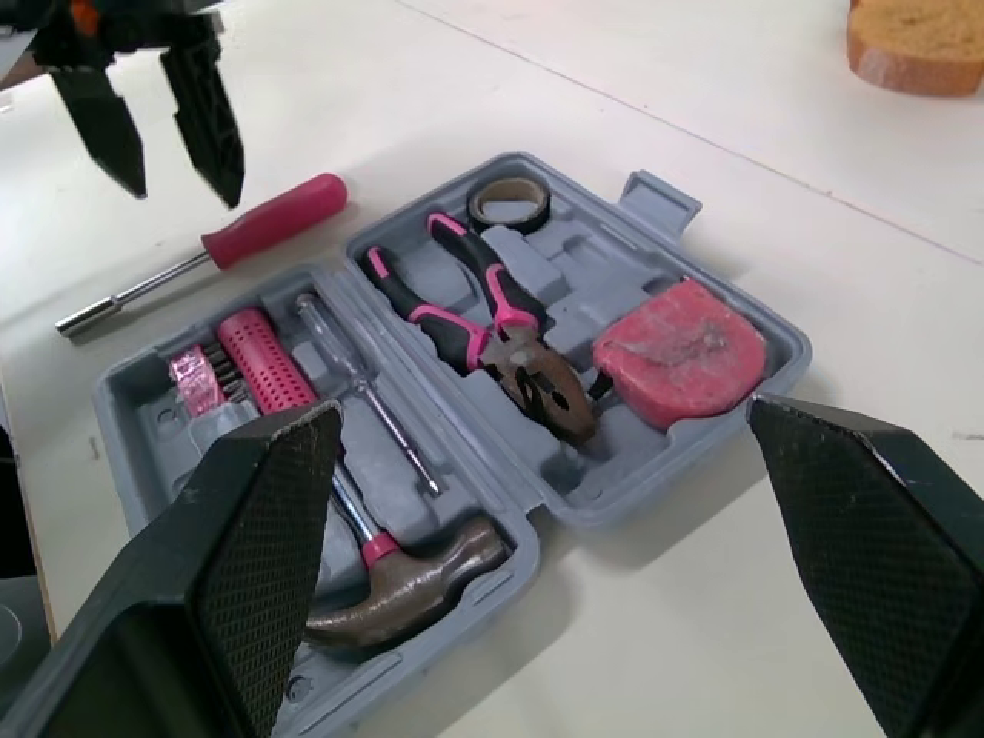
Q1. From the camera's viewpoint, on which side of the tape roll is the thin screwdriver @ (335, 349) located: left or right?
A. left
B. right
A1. A

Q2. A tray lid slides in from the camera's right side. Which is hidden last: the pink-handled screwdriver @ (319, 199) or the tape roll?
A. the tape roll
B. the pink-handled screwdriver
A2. B

